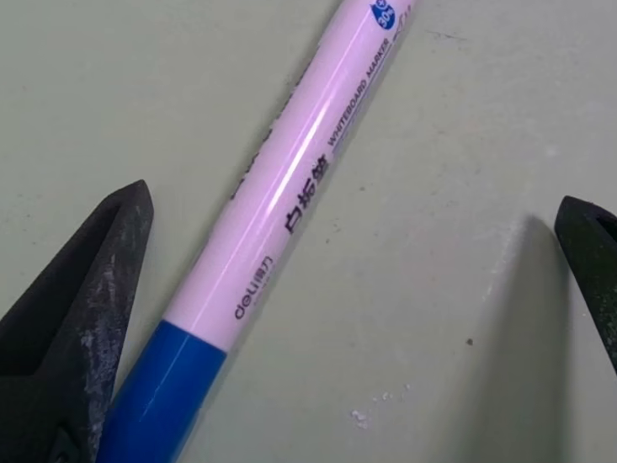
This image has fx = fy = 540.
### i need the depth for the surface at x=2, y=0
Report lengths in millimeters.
121 mm

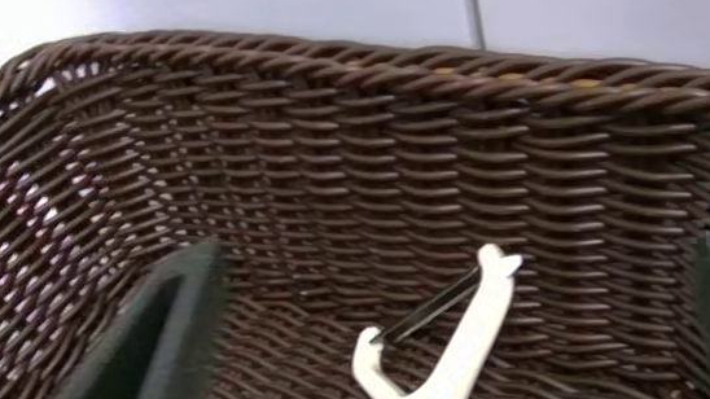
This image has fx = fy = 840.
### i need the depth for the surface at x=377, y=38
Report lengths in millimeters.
270 mm

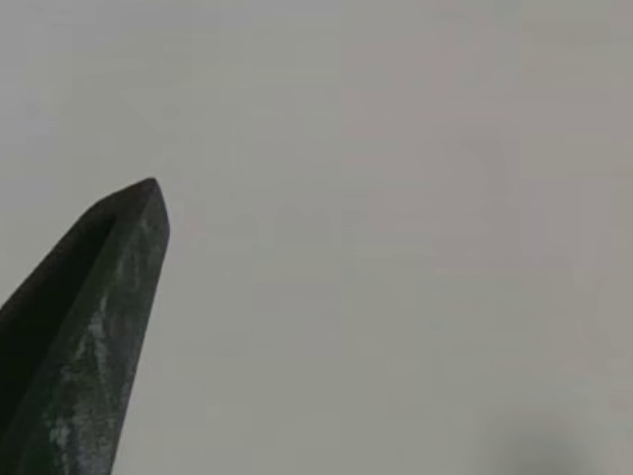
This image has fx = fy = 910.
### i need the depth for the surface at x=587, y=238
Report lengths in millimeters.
234 mm

